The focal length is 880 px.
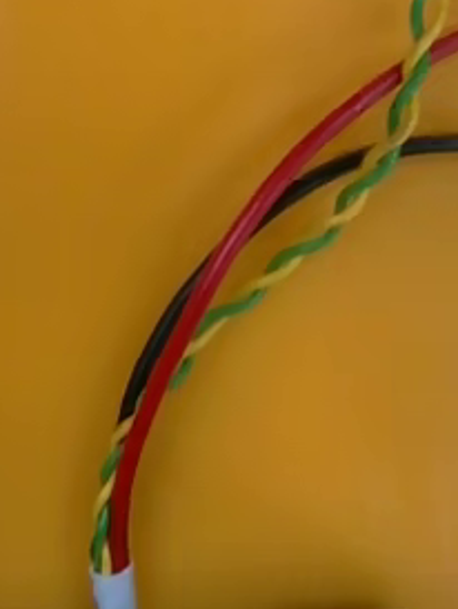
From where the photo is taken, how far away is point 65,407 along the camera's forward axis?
96 mm

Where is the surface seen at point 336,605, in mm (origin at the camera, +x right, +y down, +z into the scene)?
(12, 35, 108)

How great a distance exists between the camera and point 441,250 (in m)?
0.094

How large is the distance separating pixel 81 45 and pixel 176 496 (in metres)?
0.051

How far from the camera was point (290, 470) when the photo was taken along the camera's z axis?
101 millimetres

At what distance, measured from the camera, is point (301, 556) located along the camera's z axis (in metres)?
0.105

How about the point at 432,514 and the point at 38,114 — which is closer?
the point at 38,114

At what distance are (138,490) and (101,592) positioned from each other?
12mm

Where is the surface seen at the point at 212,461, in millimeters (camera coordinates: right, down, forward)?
(-2, 17, 100)

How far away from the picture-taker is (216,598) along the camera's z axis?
106 millimetres

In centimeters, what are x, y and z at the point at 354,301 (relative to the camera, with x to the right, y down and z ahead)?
(1.3, -0.1, 9.5)

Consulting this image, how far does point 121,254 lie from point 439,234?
33 mm

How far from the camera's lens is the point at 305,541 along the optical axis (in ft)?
0.343

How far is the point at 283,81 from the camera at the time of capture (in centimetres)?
8.7

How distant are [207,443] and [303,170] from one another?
1.26 inches

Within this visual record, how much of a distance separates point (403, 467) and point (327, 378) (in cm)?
1.4

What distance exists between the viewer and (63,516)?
0.329 feet

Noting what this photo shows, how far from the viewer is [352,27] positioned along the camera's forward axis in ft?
0.281
